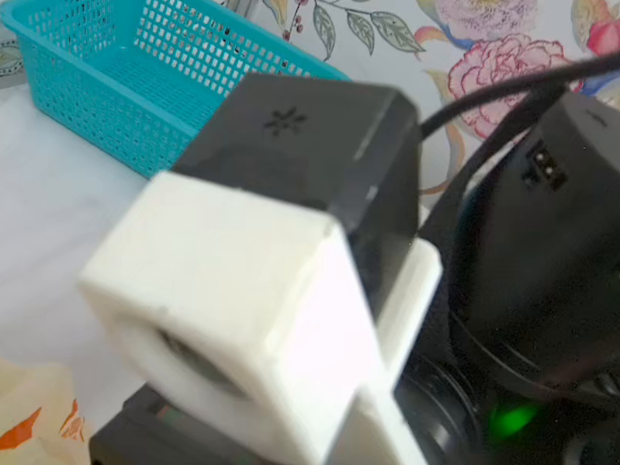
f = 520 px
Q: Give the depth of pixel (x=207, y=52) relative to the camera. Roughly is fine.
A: I'd say 67 cm.
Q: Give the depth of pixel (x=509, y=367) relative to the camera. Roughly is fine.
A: I'd say 15 cm.
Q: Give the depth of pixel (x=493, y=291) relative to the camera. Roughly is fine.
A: I'd say 15 cm.
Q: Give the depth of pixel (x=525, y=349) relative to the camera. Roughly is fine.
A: I'd say 15 cm.
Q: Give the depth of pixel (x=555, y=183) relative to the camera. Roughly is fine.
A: I'd say 14 cm.
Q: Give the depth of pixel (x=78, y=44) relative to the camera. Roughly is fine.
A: I'd say 59 cm.
